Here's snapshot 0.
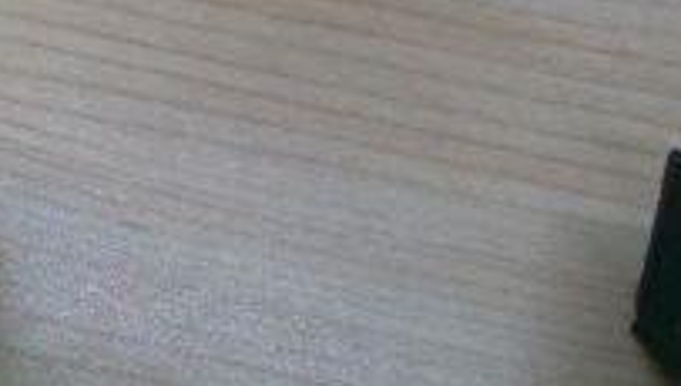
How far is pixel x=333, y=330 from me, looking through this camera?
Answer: 9.8cm
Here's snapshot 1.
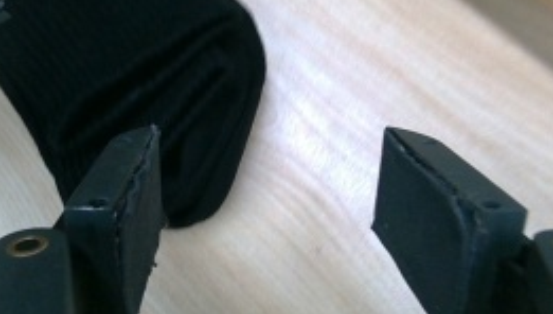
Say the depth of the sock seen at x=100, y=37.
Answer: 17.0cm
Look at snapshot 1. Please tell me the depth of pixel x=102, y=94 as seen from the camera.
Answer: 16.6cm
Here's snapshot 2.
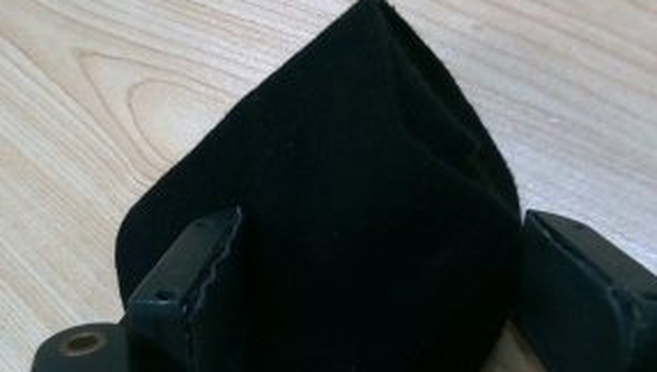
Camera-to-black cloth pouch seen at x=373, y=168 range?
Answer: 8.4cm
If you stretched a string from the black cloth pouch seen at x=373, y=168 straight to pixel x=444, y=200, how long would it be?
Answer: 1.3cm
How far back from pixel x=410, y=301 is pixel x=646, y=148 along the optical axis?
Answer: 2.8cm
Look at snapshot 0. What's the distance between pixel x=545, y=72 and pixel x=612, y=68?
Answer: 1.0cm
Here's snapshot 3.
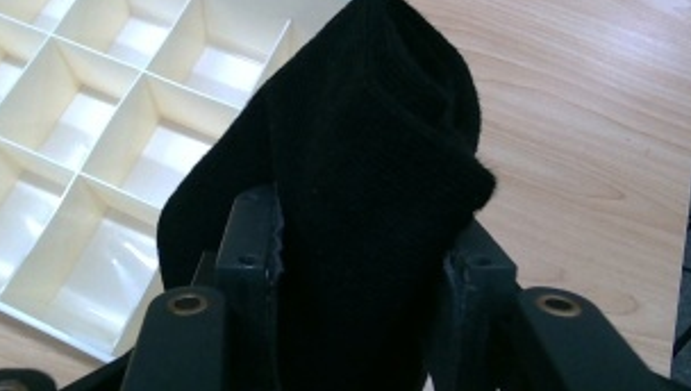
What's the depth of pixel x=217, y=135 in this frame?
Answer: 28.6cm
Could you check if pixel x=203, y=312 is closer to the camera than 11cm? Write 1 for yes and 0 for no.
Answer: 1
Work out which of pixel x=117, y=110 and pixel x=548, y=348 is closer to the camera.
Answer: pixel x=548, y=348
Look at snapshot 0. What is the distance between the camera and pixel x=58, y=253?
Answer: 9.6cm
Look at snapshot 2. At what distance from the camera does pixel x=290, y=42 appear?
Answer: 15.0cm
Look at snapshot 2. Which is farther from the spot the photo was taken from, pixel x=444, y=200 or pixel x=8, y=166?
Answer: pixel x=8, y=166
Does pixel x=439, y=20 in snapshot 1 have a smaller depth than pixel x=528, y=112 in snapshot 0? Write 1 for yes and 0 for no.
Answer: 0
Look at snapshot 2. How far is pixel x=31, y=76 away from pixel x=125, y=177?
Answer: 6.3cm
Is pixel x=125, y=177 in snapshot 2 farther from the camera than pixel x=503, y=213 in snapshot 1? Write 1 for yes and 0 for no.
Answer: 1
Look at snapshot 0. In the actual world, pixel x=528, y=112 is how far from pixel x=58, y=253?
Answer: 7.1cm
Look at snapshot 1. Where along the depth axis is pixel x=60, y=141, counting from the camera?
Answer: 16.5cm
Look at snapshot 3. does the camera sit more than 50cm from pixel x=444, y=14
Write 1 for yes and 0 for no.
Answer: 0
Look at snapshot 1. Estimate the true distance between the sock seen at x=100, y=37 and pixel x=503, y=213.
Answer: 15.2cm
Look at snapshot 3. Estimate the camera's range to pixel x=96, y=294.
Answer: 25.2cm
